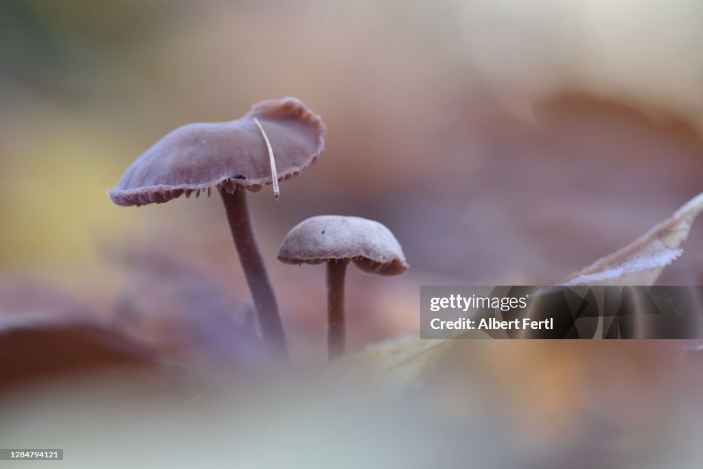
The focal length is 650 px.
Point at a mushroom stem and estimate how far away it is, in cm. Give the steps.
Pixel: (255, 270)
Edge pixels: (231, 193), (282, 358)
Size in the image = √((282 - 231)² + (358 - 193)²) = 173 px
Real size ≈ 3.5 cm
Distance from the camera = focal length × real size / size in the image = 650 × 3.5 / 173 = 13.2 cm
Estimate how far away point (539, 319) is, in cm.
10.0
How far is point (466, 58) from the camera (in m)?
0.169
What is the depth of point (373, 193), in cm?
17.7
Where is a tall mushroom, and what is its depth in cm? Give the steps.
Pixel: (232, 178)
Edge pixels: (224, 123), (276, 353)
Size in the image = √((276 - 224)² + (353 - 123)²) = 236 px
Real size ≈ 4.2 cm
Distance from the camera = focal length × real size / size in the image = 650 × 4.2 / 236 = 11.6 cm
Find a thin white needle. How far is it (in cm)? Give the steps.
Pixel: (272, 160)
Edge pixels: (255, 117), (277, 199)
Size in the image = √((277 - 255)² + (199 - 117)²) = 85 px
Real size ≈ 1.5 cm
Distance from the camera = focal length × real size / size in the image = 650 × 1.5 / 85 = 11.5 cm
